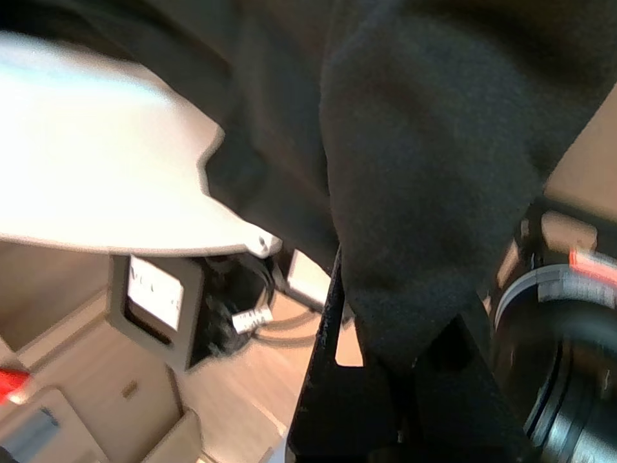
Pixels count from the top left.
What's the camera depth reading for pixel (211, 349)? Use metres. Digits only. 0.453
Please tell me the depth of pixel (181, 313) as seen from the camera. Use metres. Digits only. 0.423
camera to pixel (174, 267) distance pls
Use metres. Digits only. 0.407
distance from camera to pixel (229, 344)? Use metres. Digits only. 0.443
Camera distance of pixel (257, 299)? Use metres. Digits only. 0.416
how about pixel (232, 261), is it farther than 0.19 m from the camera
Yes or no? Yes.
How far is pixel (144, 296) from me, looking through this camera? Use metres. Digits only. 0.447
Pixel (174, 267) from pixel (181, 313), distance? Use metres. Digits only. 0.051
